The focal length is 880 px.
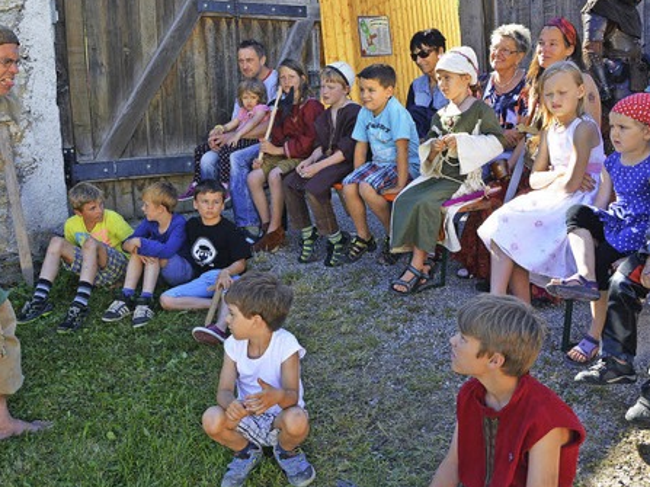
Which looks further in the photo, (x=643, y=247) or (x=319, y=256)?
(x=319, y=256)

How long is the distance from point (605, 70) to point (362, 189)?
5.84 feet

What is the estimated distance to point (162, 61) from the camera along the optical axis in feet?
21.4

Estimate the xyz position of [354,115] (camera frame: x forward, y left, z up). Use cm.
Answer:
(574, -19, 83)

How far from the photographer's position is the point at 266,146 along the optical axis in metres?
6.08

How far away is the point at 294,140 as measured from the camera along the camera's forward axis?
6039 millimetres

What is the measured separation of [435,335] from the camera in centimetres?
455

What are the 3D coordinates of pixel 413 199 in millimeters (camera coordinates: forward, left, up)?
(5051, -503, 248)

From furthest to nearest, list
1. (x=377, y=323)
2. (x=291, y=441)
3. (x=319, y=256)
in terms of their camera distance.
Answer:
1. (x=319, y=256)
2. (x=377, y=323)
3. (x=291, y=441)

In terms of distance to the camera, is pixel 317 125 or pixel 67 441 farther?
pixel 317 125

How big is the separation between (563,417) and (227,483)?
1313 mm

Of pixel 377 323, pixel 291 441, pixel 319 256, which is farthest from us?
pixel 319 256

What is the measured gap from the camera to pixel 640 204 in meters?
4.03

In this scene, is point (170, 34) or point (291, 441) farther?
point (170, 34)

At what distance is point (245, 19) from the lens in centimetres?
694

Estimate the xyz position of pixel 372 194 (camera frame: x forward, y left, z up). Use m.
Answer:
(5.37, -0.29, 0.30)

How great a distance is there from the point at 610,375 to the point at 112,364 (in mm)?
2412

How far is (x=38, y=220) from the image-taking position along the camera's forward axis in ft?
19.4

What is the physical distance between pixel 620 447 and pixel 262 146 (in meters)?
3.39

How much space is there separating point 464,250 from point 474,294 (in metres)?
0.33

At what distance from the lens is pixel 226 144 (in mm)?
6360

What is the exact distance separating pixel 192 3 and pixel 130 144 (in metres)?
1.17

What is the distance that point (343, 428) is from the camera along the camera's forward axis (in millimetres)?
3738
